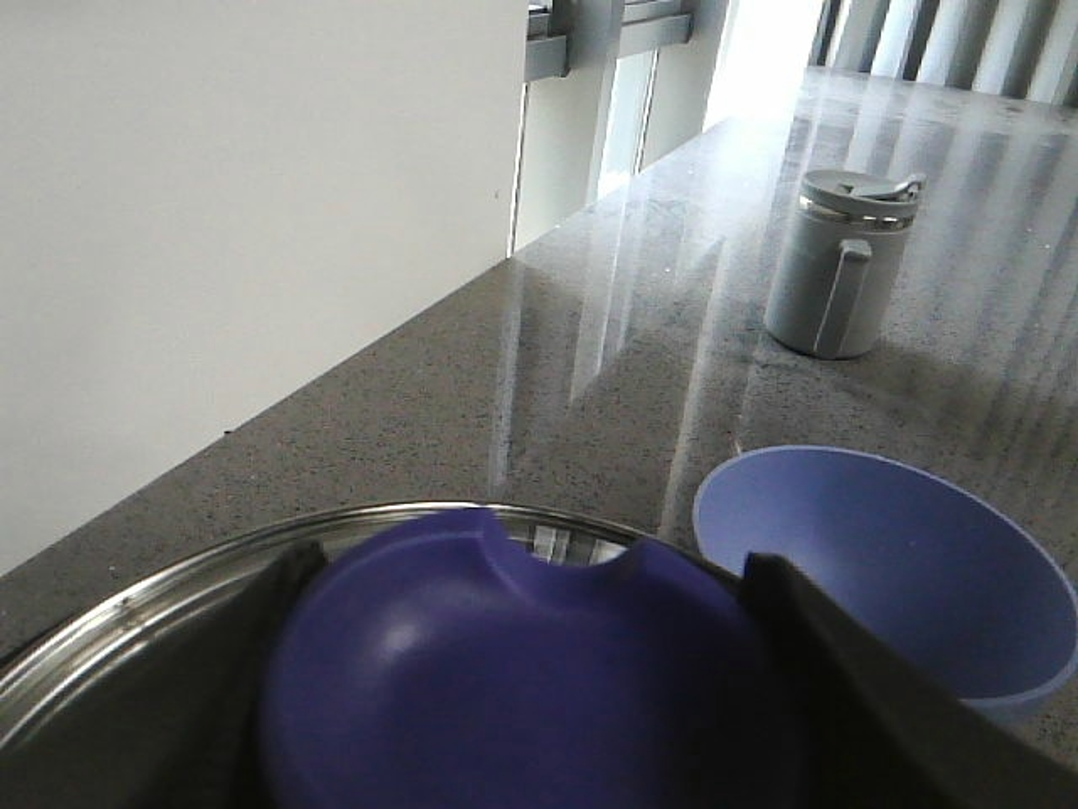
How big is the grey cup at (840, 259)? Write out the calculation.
Real span ≈ 13.5 cm
Edges: (813, 354), (865, 176)
Span in pixels = sqrt((865 - 813)^2 + (354 - 176)^2) = 185 px
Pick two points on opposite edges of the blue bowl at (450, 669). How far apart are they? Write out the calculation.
Real span ≈ 5.2 cm
Edges: (273, 658), (768, 658)
Span in pixels = 768 - 273 = 495 px
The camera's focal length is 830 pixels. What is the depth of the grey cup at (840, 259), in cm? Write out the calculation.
Depth = focal length * real span / span in pixels = 830 * 13.5 / 185 = 60.6 cm
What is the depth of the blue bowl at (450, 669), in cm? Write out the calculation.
Depth = focal length * real span / span in pixels = 830 * 5.2 / 495 = 8.7 cm
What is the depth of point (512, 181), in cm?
68.8
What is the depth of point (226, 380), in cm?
44.2
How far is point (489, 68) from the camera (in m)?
0.596
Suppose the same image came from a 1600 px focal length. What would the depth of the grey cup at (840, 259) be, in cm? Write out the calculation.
Depth = focal length * real span / span in pixels = 1600 * 13.5 / 185 = 116.8 cm
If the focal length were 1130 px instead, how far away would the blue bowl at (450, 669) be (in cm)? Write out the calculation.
Depth = focal length * real span / span in pixels = 1130 * 5.2 / 495 = 11.9 cm
